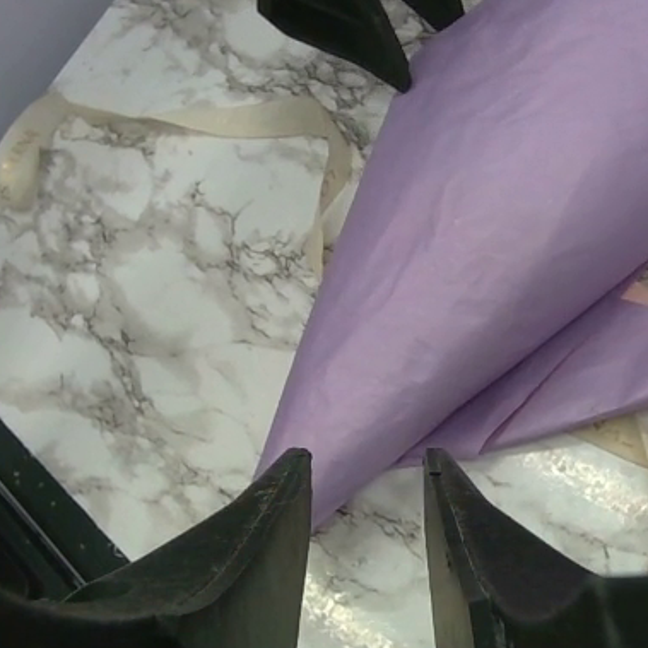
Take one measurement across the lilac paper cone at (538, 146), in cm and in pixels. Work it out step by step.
True size ≈ 14.8 cm
Opposite edges: (444, 33), (640, 268)
Size in the image = sqrt((640 - 444)^2 + (268 - 33)^2) = 306 px
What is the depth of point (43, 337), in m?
0.49
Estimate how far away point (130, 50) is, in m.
0.58
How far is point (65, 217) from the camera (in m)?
0.53
